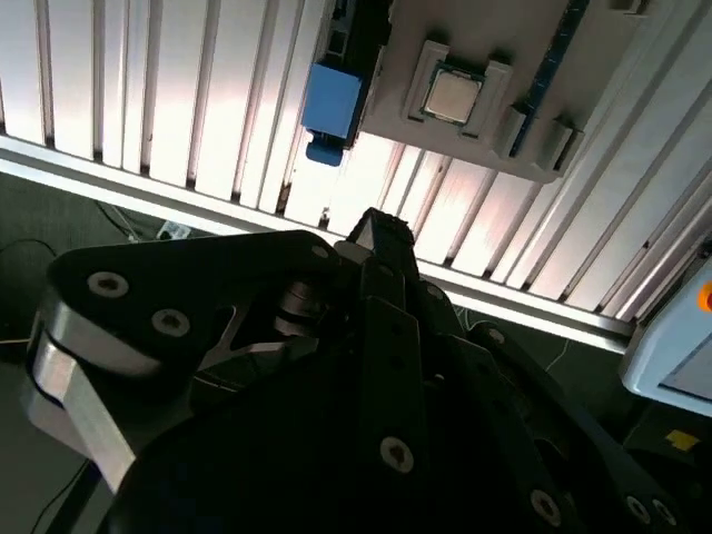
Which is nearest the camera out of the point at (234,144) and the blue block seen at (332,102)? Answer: blue block seen at (332,102)
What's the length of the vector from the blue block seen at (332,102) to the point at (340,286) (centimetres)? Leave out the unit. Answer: 10.4
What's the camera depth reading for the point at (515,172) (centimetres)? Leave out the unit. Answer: 35.5
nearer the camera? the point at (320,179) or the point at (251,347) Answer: point at (251,347)
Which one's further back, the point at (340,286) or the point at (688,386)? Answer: point at (688,386)
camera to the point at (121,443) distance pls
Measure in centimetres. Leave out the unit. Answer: 6.3
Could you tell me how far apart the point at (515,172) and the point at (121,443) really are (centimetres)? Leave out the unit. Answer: 34.9
